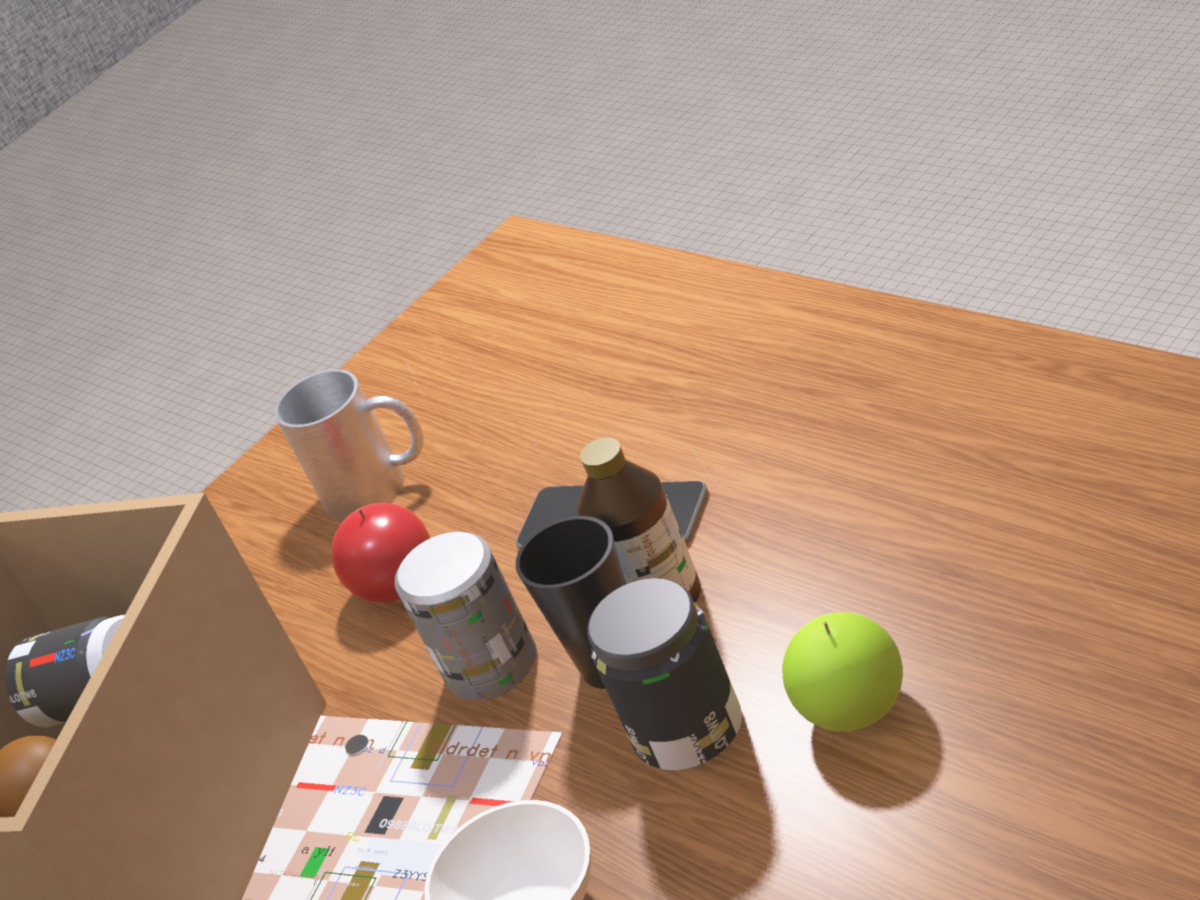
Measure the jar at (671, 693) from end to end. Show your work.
Physical size ≈ 13.1 cm
Edges: (626, 585), (701, 762)
Size in the image = √((701 - 626)² + (762 - 585)²) = 192 px
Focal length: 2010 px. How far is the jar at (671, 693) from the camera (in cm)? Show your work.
Depth = focal length × physical size / size in the image = 2010 × 13.1 / 192 = 137.1 cm
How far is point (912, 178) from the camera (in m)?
3.353
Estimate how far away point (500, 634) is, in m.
1.461
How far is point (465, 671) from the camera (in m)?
1.470
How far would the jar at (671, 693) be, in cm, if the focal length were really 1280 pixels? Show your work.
Depth = focal length × physical size / size in the image = 1280 × 13.1 / 192 = 87.3 cm
